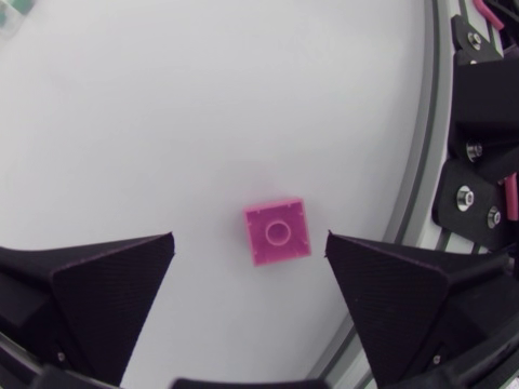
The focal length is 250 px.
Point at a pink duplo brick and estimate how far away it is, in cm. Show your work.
Location: (275, 219)
Edges: (272, 202), (282, 259)
Span in the image = sqrt((282 - 272)^2 + (259 - 202)^2) = 58 px
Physical span: about 3.3 cm
Depth = focal length * physical span / span in the image = 250 * 3.3 / 58 = 14.2 cm
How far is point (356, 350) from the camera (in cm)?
11.2
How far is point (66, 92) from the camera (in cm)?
14.9
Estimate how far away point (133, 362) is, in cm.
14.7
